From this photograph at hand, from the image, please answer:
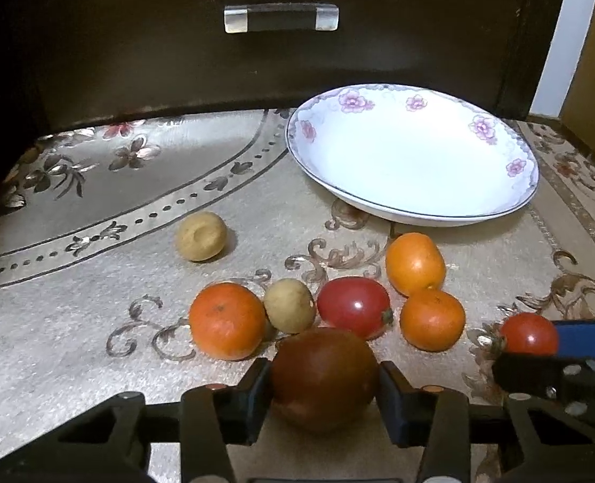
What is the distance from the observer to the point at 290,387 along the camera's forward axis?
0.427 ft

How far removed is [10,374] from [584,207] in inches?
16.00

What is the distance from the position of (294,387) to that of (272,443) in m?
0.04

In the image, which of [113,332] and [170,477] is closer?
[170,477]

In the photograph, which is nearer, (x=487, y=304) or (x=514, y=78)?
(x=487, y=304)

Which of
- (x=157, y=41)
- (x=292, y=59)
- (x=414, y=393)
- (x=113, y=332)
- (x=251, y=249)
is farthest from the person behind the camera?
(x=292, y=59)

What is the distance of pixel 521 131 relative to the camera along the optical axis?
34.2cm

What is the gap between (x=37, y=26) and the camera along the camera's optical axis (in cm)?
24.7

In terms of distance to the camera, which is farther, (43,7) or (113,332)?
(43,7)

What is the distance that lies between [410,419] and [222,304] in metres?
0.10

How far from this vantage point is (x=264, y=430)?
5.87 inches

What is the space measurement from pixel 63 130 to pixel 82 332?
0.786 feet

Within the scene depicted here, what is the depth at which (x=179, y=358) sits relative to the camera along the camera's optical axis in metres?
0.17

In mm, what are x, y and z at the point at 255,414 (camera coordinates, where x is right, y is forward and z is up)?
(-13, 106, -49)

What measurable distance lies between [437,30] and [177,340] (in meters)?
0.32

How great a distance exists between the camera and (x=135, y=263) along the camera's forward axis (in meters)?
0.21

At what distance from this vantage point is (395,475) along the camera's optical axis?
13.4 cm

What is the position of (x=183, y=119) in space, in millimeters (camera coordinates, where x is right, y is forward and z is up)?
(-100, 324, 107)

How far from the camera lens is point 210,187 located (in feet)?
0.88

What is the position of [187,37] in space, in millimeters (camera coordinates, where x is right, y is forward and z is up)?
(-92, 288, 170)

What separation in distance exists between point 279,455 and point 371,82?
0.31 metres

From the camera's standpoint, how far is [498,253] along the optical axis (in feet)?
0.74

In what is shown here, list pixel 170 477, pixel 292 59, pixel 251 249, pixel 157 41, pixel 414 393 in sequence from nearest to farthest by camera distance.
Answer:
pixel 414 393
pixel 170 477
pixel 251 249
pixel 157 41
pixel 292 59
